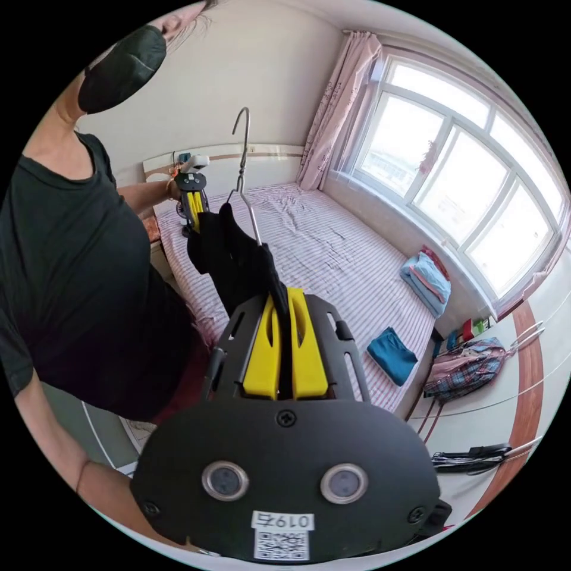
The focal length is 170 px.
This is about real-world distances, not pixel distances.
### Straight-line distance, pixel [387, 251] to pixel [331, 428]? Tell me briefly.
Approximately 2.39 meters.

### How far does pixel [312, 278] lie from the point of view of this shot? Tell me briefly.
1.49 meters.

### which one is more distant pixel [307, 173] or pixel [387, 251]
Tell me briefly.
I'd go with pixel [307, 173].

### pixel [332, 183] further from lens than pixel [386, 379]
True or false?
True.

